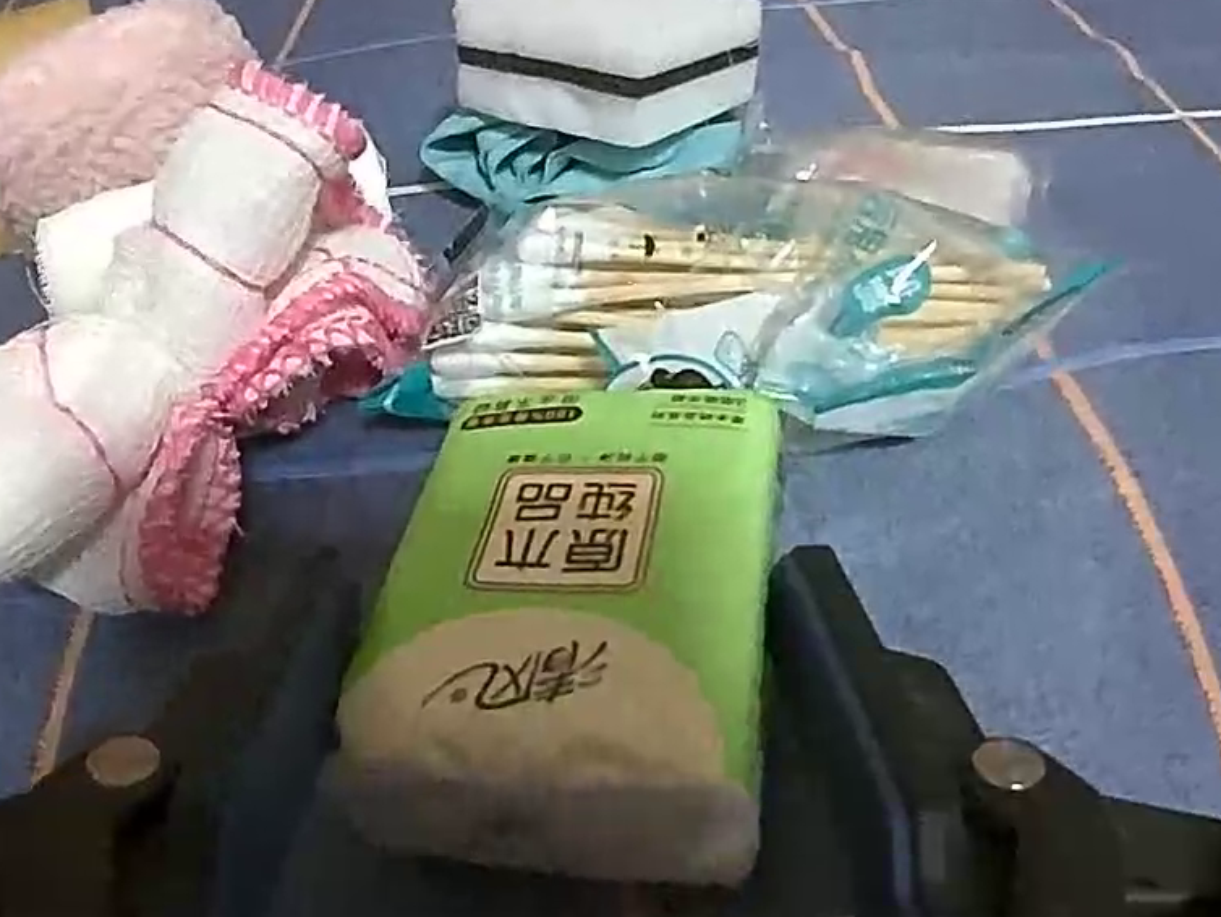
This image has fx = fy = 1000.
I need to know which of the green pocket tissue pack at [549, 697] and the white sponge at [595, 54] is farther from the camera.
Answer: The white sponge.
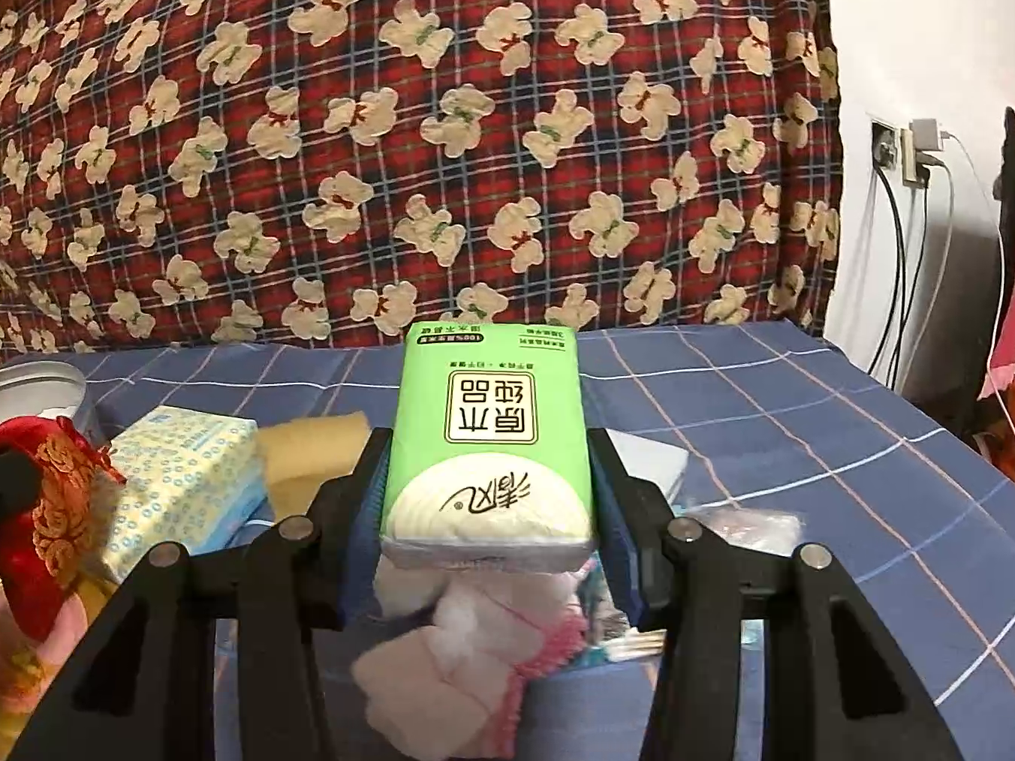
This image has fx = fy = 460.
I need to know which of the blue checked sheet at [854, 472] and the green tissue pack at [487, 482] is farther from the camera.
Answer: The blue checked sheet.
